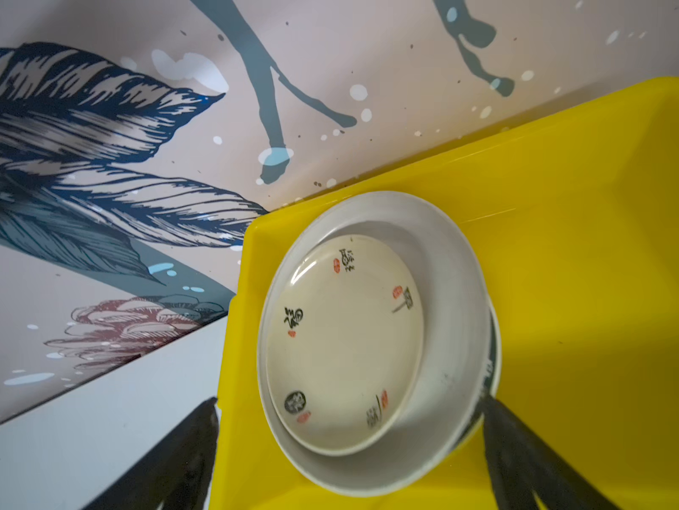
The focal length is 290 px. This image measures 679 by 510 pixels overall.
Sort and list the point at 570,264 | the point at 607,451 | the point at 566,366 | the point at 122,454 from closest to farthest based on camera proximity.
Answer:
the point at 607,451
the point at 566,366
the point at 570,264
the point at 122,454

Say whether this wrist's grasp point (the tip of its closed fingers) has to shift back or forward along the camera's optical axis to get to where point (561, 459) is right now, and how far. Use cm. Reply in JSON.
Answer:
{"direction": "back", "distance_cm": 2.8}

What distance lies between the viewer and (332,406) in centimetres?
22.2

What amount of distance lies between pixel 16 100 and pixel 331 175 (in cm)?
22.0

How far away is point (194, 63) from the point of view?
0.625 ft

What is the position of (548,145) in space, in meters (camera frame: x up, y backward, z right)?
(0.081, -0.216, 0.164)

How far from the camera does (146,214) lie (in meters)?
0.279

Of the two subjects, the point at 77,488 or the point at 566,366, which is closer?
the point at 566,366

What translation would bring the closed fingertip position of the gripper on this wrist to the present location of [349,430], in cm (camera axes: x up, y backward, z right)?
(-6.7, -10.9, 0.5)

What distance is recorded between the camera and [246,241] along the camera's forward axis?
29.7 centimetres

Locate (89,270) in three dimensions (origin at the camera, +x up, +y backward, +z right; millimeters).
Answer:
(-15, -319, -267)

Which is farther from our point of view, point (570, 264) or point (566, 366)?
point (570, 264)

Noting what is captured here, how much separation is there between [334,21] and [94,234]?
28.1 centimetres

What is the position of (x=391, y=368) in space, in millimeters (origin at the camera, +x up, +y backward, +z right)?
(-75, -202, 37)

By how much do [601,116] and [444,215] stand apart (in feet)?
0.440

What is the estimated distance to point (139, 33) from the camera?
173mm

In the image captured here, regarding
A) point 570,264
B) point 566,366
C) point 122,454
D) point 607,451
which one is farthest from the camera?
point 122,454

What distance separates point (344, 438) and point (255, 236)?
0.189m

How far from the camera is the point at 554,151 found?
0.221 meters

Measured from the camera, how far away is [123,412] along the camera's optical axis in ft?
1.366

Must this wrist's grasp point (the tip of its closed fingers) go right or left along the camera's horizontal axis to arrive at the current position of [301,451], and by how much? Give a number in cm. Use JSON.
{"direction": "left", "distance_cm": 3.0}

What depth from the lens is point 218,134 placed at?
231 millimetres

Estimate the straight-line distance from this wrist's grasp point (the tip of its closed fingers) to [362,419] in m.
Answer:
0.123

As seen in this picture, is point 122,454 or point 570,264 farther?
point 122,454

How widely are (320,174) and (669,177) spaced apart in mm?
271

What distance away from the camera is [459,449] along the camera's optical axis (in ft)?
0.756

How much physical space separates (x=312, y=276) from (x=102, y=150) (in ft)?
0.612
